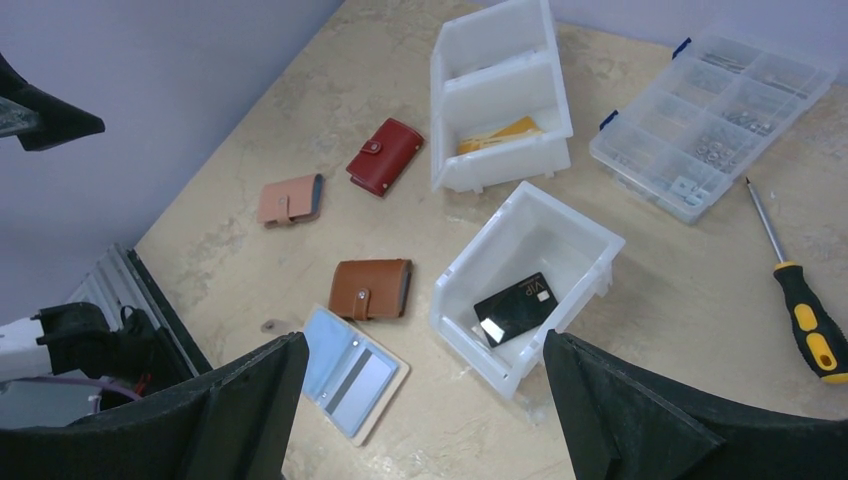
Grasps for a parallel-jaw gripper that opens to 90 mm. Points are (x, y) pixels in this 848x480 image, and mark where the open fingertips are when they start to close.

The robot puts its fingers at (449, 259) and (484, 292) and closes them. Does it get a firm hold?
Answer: Yes

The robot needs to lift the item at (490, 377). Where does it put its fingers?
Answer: [[533, 316], [590, 340]]

